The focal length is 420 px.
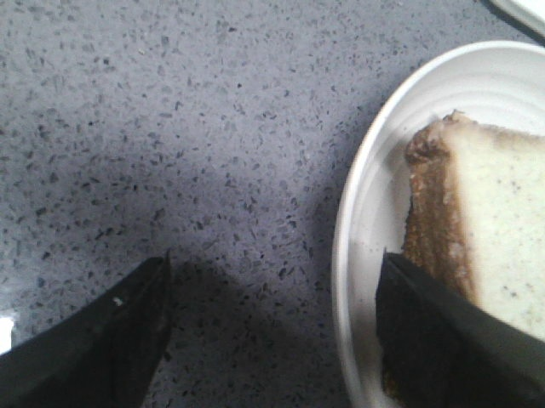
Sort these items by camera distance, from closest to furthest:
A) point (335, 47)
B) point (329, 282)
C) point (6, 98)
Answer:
point (6, 98) < point (329, 282) < point (335, 47)

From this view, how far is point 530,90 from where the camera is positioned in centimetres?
18.7

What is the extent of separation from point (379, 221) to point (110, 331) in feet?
0.343

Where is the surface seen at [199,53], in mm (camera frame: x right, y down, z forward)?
(-25, -45, 144)

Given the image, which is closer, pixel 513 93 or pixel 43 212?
pixel 43 212

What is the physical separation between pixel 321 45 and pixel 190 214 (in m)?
0.085

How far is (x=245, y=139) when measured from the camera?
0.472ft

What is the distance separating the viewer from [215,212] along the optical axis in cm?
13.5

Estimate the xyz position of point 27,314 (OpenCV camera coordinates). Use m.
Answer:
(-0.064, 0.034, 0.110)

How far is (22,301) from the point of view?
4.32 inches

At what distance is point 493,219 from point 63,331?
113 millimetres

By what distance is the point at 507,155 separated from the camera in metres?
0.129

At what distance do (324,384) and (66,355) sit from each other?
95mm

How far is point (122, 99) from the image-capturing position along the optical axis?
130mm

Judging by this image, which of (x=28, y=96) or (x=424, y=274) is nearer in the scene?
(x=424, y=274)

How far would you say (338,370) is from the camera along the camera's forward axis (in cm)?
14.0

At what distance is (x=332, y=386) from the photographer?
138 millimetres

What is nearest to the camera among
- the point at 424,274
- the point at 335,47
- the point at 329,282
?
the point at 424,274

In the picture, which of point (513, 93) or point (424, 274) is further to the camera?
point (513, 93)

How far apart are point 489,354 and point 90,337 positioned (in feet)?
0.216

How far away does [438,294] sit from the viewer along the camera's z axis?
0.087 metres

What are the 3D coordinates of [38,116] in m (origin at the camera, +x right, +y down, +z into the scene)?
(-0.067, -0.020, 0.120)

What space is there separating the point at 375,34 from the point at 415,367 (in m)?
0.135
